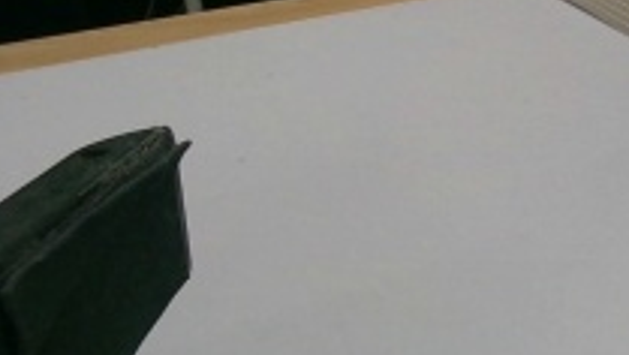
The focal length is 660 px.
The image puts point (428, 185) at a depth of 31.0 centimetres.
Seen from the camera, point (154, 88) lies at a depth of 41.1 centimetres.
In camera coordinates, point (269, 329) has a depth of 24.9 centimetres.
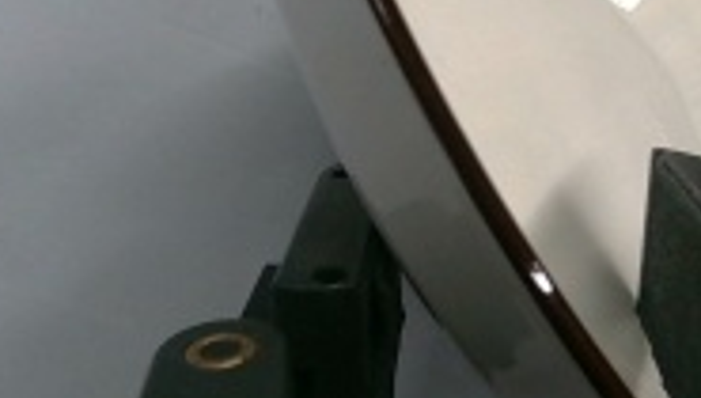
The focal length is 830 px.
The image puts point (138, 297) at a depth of 13.8 centimetres.
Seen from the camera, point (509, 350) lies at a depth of 7.2 centimetres.
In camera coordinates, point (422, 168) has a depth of 7.0 centimetres.
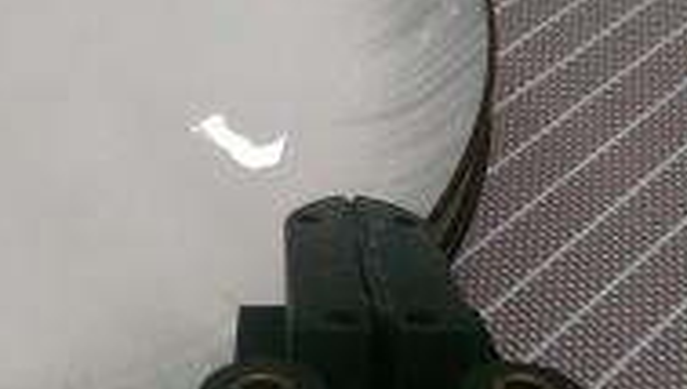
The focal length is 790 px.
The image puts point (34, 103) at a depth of 18.7 centimetres.
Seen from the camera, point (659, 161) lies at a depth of 19.0 centimetres.
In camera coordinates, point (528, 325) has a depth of 16.2 centimetres.
